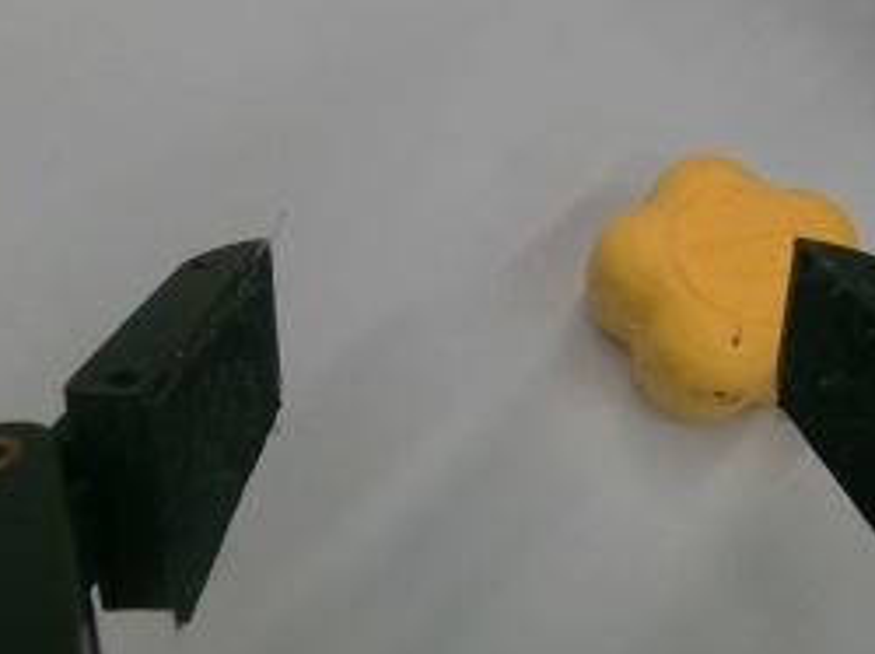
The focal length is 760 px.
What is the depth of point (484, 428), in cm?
18.1
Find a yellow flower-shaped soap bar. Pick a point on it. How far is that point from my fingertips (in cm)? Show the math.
Where the fingertips would meet: pixel (517, 288), depth ≈ 11.2 cm
Yellow flower-shaped soap bar: pixel (691, 253), depth ≈ 16.9 cm
Ahead = object depth − fingertip depth = 16.9 − 11.2 = 5.7 cm
Right of the fingertips ≈ 4.4 cm
Down from the fingertips ≈ -0.4 cm
Total distance = √(ahead² + right² + down²) = √(5.7² + 4.4² + (-0.4)²) = 7.2 cm
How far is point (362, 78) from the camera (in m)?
0.240
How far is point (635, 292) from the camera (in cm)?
16.9
